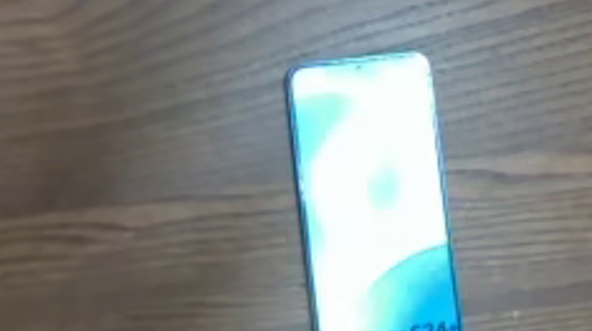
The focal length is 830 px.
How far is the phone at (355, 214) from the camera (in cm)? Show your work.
Actual span: about 7.4 cm
Endpoints: (303, 221), (444, 204)
Span in the image = sqrt((444 - 303)^2 + (221 - 204)^2) = 142 px
Distance from the camera = focal length * actual span / span in the image = 830 * 7.4 / 142 = 43.3 cm
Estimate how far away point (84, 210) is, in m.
0.41
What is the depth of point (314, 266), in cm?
41.8
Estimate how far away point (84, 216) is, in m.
0.41
